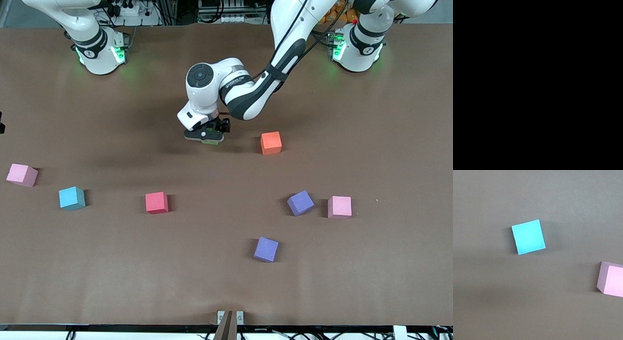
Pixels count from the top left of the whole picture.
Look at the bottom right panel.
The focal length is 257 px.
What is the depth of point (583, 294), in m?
0.596
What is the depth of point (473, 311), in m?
0.601
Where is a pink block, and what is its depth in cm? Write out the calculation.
Position in the image: (617, 280)
Opposite edges: (612, 296), (619, 265)
Size in pixels = sqrt((619 - 612)**2 + (296 - 265)**2) = 32 px
True size ~ 6.7 cm
Depth = focal length * true size / size in pixels = 257 * 6.7 / 32 = 53.8 cm
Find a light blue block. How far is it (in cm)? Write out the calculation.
Position in the image: (529, 237)
Opposite edges: (525, 223), (532, 251)
Size in pixels = sqrt((532 - 525)**2 + (251 - 223)**2) = 29 px
True size ~ 5.9 cm
Depth = focal length * true size / size in pixels = 257 * 5.9 / 29 = 52.3 cm
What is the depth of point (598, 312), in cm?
60.1
